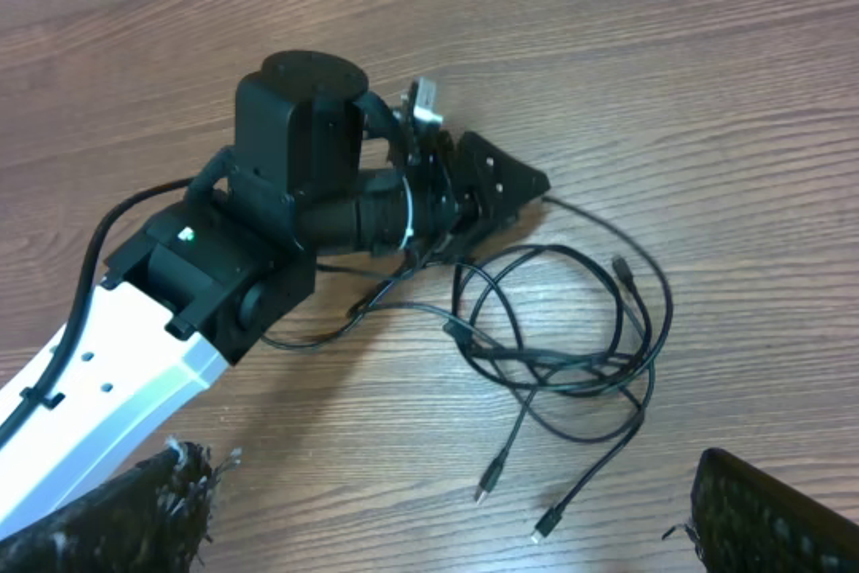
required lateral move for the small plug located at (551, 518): Right
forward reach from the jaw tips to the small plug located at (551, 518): 24.4 centimeters
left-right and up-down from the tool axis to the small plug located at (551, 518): Right: 7.6 centimeters, then down: 29.2 centimeters
